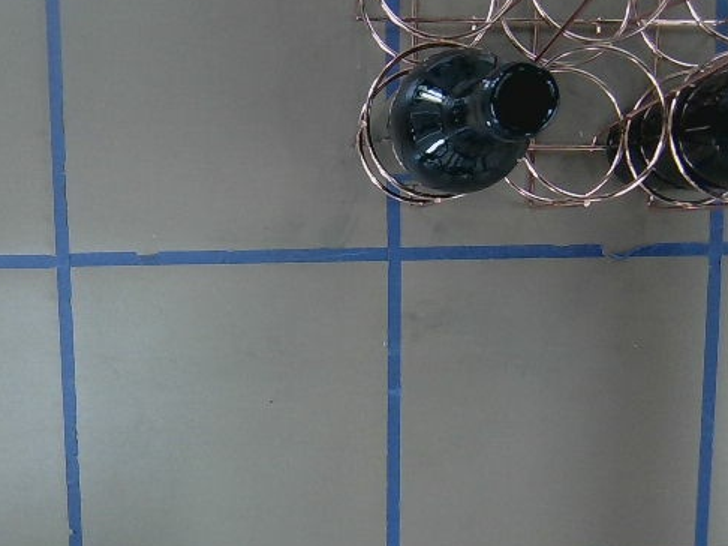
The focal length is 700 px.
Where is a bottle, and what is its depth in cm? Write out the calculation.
Position in the image: (439, 144)
Edges: (449, 191), (489, 53)
Apparent size = √((489 − 449)² + (191 − 53)²) = 144 px
Real size ≈ 6.9 cm
Distance = focal length × real size ÷ apparent size = 700 × 6.9 ÷ 144 = 33.5 cm
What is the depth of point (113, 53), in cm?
49.8
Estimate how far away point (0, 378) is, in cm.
52.5
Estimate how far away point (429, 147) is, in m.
0.340
